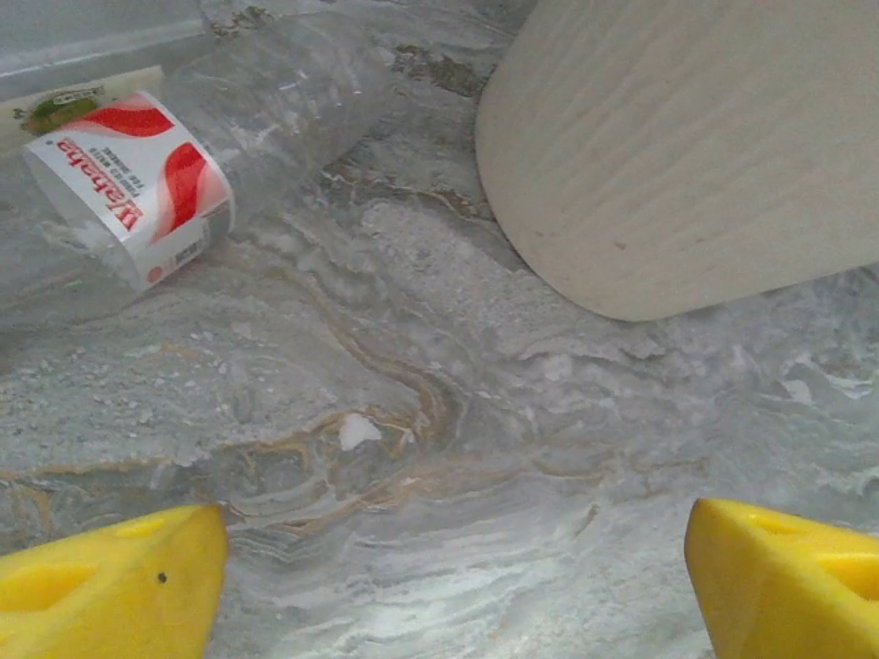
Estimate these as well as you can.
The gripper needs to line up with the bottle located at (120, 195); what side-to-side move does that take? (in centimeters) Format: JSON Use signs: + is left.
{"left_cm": 12.3}

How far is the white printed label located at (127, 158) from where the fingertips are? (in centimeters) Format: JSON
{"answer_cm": 19.0}

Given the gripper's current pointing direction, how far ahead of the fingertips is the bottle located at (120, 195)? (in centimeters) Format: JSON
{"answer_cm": 12.9}

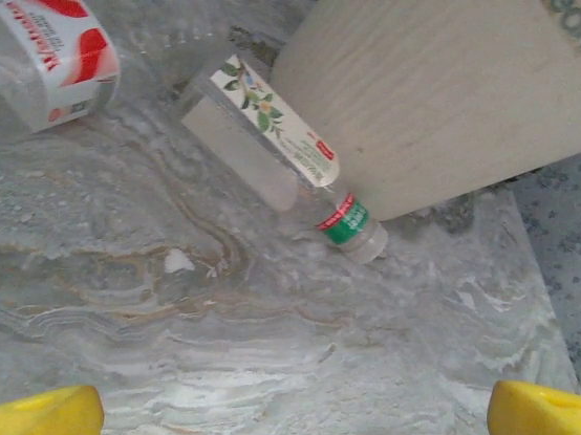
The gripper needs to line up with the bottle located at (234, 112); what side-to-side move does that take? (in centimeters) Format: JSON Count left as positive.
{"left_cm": 4.1}

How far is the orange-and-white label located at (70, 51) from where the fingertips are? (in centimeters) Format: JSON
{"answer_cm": 23.1}

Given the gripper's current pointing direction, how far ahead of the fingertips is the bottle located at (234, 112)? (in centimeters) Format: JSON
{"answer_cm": 23.4}

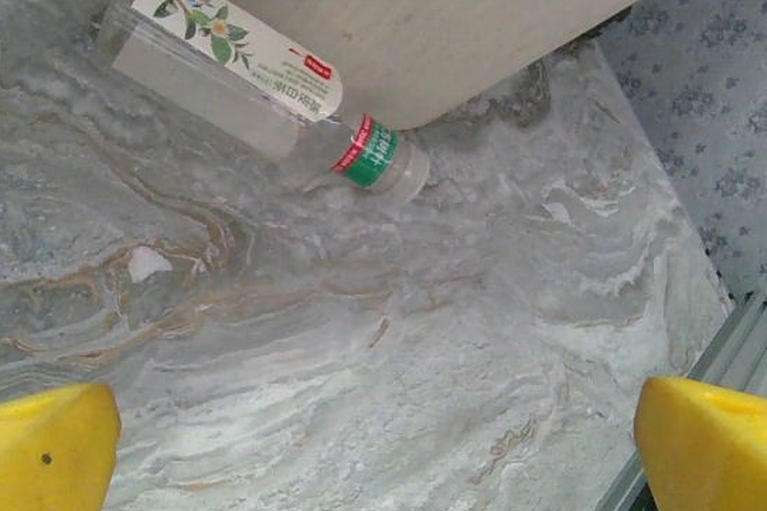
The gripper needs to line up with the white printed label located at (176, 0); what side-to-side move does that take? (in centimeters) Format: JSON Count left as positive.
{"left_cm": 10.1}

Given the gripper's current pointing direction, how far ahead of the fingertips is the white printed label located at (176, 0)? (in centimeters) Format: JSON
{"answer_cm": 22.8}

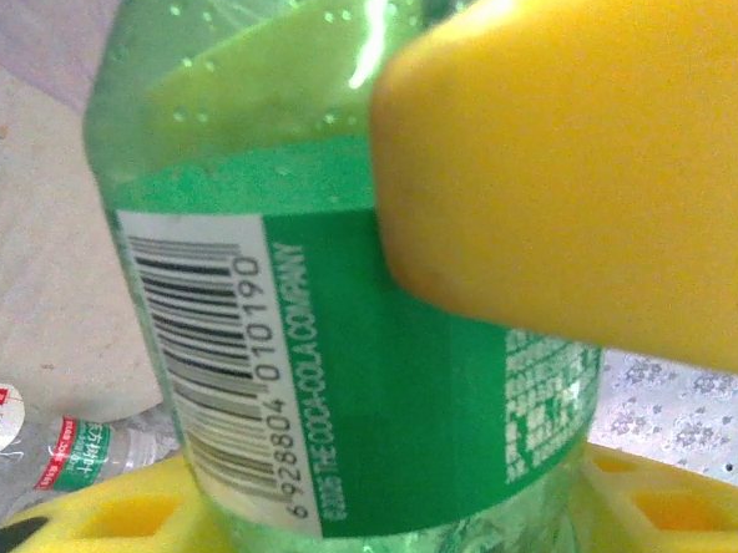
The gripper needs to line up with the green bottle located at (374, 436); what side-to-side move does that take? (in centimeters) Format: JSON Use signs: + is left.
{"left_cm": 0.4}

